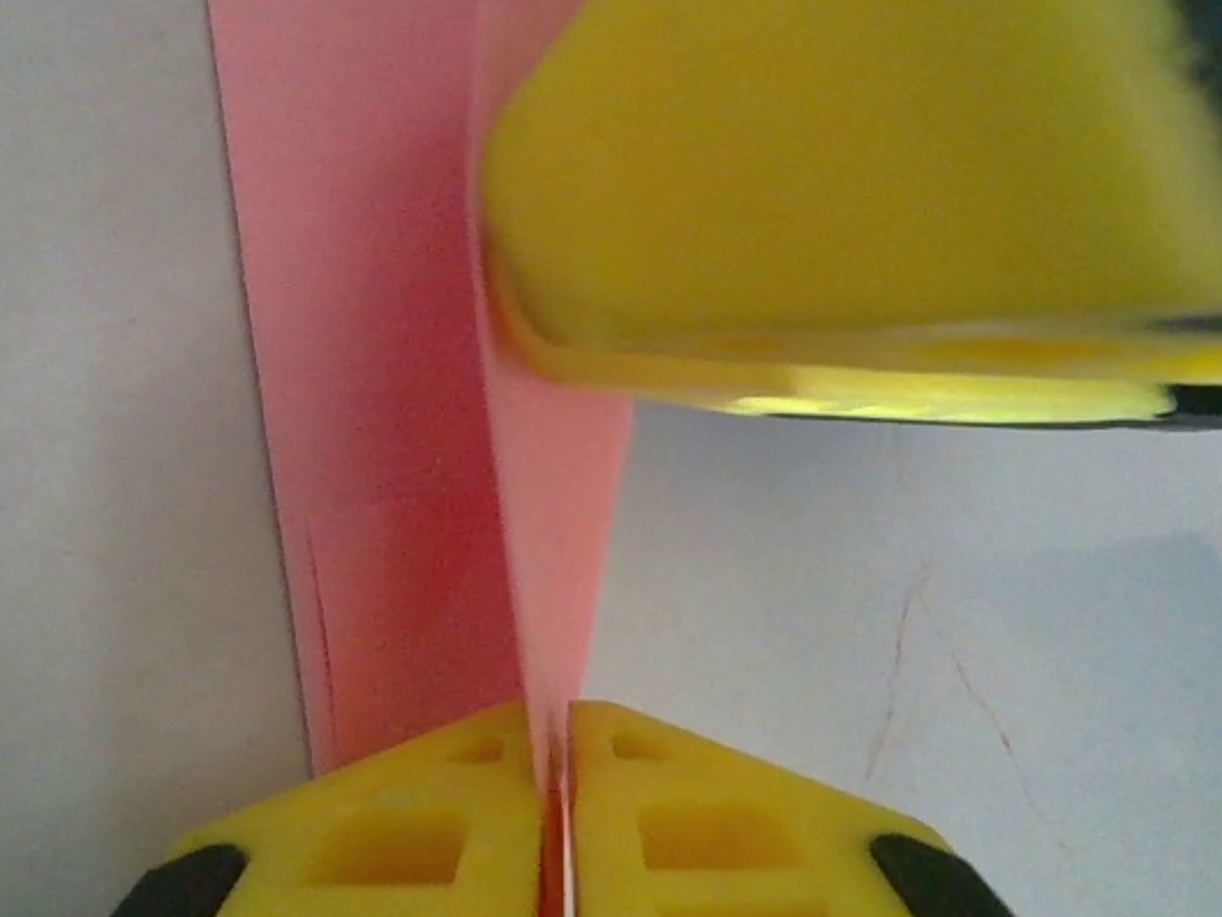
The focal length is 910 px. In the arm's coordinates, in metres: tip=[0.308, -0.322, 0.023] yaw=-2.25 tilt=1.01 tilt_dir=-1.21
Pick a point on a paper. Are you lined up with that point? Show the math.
Paper: at (379, 319)
Spot straight below the gripper: (499, 749)
Error right in the image ≈ -0.018 m
Error up in the image ≈ 0.047 m
Image right, in the arm's axes = (cos(yaw), sin(yaw)) = (cos(-2.25), sin(-2.25)) = (-0.628, -0.778)
Image up, in the arm's axes = (-sin(yaw), cos(yaw)) = (0.778, -0.628)
Move = error right × image right + error up × image up = -0.018 × (-0.628, -0.778) + 0.047 × (0.778, -0.628) = (0.048, -0.016) m
New position = tip + move = (0.308, -0.322) + (0.048, -0.016) = (0.356, -0.338) m
Length of the move = √(0.048² + (-0.016)²) = 0.051 m
Lined up (within 0.02 m)? 0.051 ≥ 0.02, so no
